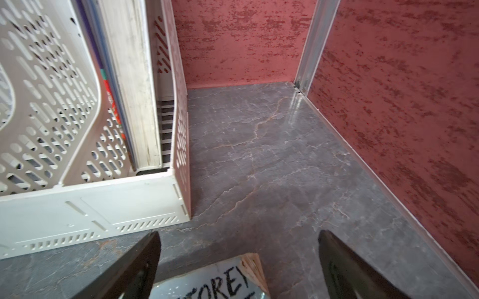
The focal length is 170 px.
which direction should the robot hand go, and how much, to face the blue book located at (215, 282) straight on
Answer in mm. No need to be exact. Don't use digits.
Seventeen millimetres to the left / sixty-four millimetres down
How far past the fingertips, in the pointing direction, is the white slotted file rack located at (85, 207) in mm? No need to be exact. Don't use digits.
Forty millimetres
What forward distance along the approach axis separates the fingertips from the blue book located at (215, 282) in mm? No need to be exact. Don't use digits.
Twelve millimetres
